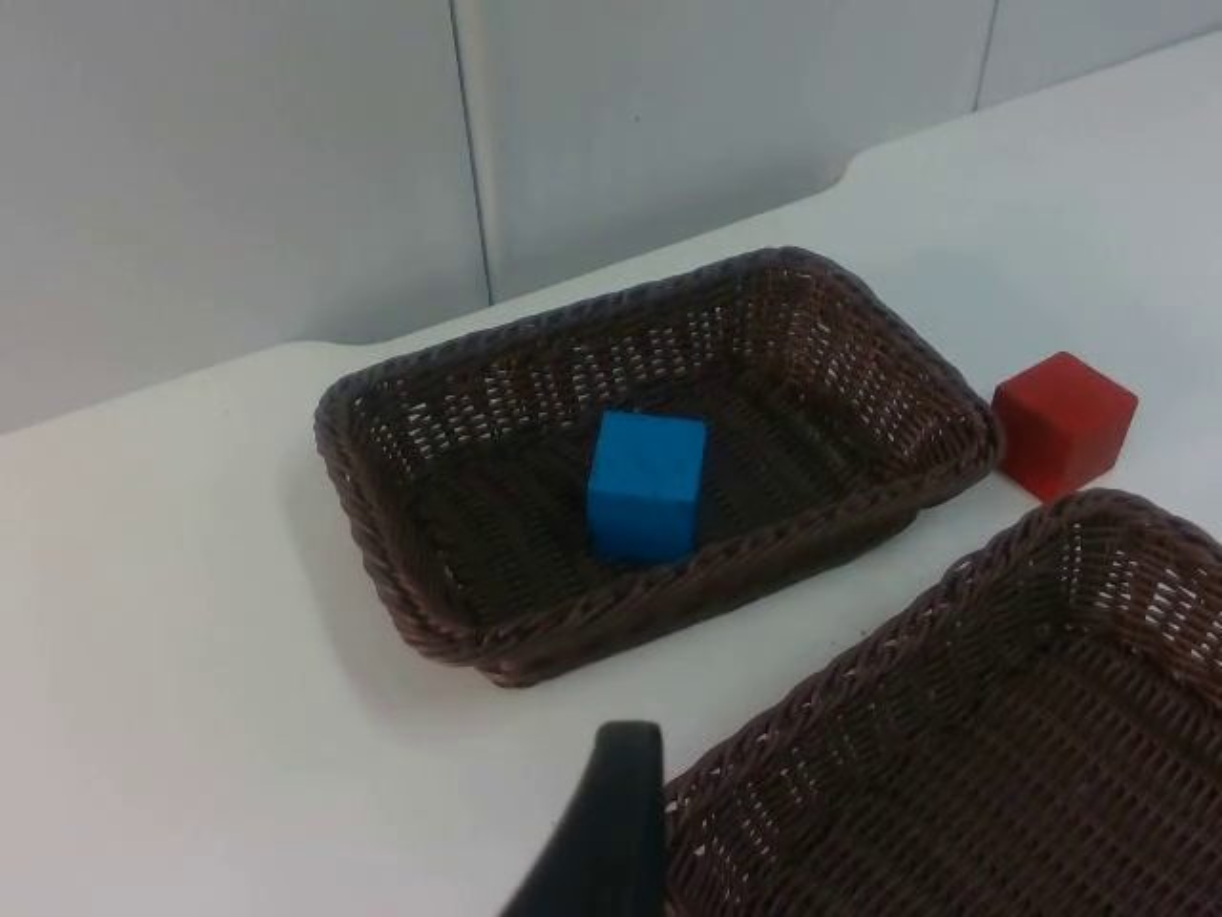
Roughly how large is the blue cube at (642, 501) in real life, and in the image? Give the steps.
True size ≈ 6.8 cm
Endpoints: (637, 560), (651, 416)
Size in the image = √((651 - 637)² + (560 - 416)²) = 145 px
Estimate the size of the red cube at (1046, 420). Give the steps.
True size ≈ 7.5 cm
Endpoints: (997, 389), (1114, 464)
Size in the image = √((1114 - 997)² + (464 - 389)²) = 139 px
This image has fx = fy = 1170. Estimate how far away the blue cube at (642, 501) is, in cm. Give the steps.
Depth = focal length × true size / size in the image = 1170 × 6.8 / 145 = 54.9 cm
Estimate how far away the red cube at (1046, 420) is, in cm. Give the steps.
Depth = focal length × true size / size in the image = 1170 × 7.5 / 139 = 63.1 cm
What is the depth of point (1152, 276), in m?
0.734
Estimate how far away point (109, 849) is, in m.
0.477
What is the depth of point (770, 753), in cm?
43.6
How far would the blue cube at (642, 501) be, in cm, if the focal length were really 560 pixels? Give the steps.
Depth = focal length × true size / size in the image = 560 × 6.8 / 145 = 26.3 cm
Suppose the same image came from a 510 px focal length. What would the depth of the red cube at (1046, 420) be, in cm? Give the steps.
Depth = focal length × true size / size in the image = 510 × 7.5 / 139 = 27.5 cm
